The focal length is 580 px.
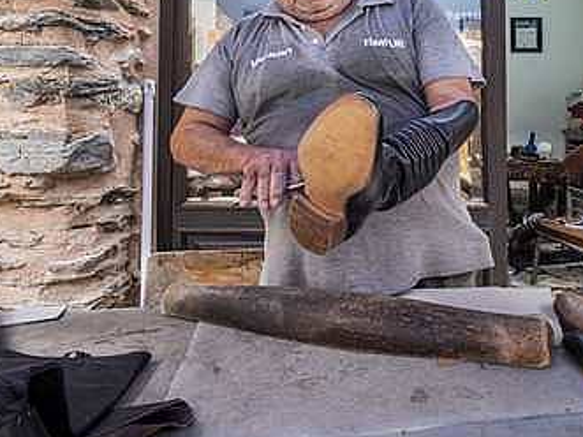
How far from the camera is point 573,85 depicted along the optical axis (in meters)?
5.14

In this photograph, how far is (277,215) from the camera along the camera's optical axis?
4.11 feet

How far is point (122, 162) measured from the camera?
5.51 ft

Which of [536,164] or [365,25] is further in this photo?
[536,164]

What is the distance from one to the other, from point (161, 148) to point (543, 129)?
14.2 ft

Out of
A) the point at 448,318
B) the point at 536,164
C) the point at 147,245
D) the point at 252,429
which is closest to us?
the point at 252,429

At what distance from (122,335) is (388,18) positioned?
2.82 feet

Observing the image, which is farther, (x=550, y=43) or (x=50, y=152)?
(x=550, y=43)

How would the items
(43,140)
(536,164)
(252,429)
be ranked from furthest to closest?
(536,164)
(43,140)
(252,429)

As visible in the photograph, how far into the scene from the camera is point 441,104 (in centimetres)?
120

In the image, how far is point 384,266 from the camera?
4.03ft

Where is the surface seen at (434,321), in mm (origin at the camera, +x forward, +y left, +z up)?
(731, -183, -130)

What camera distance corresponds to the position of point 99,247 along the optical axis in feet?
5.20

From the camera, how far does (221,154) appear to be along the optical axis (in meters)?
1.30

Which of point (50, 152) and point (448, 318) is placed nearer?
point (448, 318)

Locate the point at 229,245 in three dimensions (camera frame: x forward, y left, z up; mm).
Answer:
(1983, 204, -89)

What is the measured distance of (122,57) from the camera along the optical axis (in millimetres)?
1657

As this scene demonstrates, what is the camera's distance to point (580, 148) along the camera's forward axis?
703 millimetres

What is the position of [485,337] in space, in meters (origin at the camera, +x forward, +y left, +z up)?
(0.69, -0.24, -0.14)

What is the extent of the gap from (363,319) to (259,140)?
0.60m

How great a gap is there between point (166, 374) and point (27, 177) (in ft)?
3.06

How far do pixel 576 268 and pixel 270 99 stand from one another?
3218 millimetres

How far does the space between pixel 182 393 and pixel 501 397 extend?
0.34m
